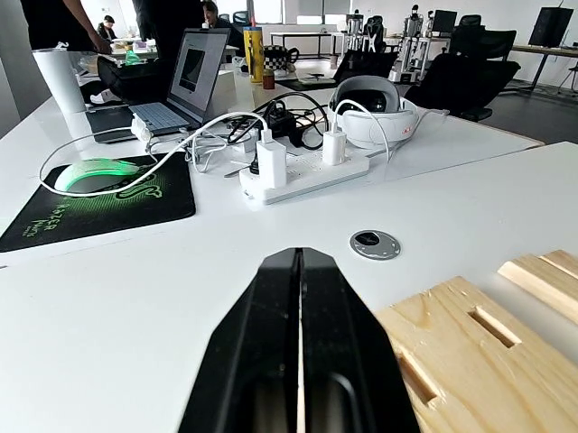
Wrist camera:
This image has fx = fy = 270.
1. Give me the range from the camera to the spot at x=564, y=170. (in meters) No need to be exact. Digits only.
0.49
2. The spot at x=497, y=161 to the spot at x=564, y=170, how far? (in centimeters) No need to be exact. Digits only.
11
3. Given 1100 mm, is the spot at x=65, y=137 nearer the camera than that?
Yes
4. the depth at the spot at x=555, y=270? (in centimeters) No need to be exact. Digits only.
26
